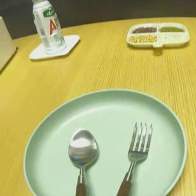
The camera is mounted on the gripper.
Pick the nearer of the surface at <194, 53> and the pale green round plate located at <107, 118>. The pale green round plate located at <107, 118>
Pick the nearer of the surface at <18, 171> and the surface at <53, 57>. The surface at <18, 171>
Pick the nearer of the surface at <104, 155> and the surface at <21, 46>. The surface at <104, 155>
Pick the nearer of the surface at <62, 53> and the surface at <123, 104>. The surface at <123, 104>
